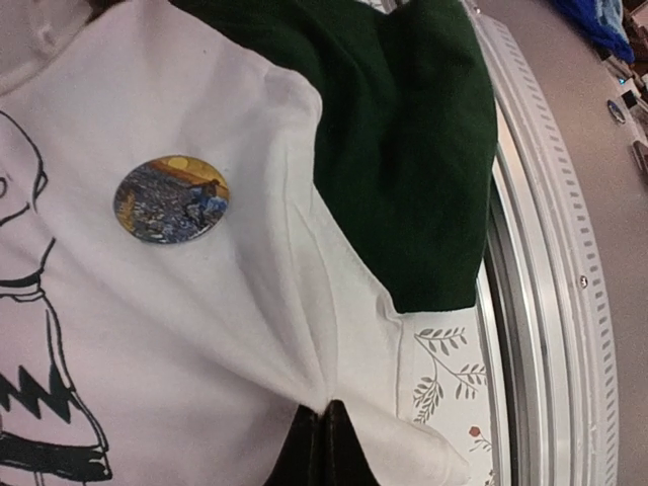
Find the distance between the surface at (367, 15) and the camera. Answer in inches. Answer: 7.9 inches
What is the distance between the camera and the surface at (557, 352)? Answer in inches. Answer: 7.4 inches
Between the surface at (297, 118) and the surface at (183, 230), which is at greater depth? Answer: The surface at (297, 118)
Give the depth of the surface at (399, 160) relative to the camera. Answer in inches. Answer: 6.5 inches
Compute the depth of the surface at (141, 20) in camera coordinates. Answer in inches. Answer: 5.6 inches
In this picture, how far from the camera is the surface at (524, 85)? Answer in inches. Answer: 10.4 inches
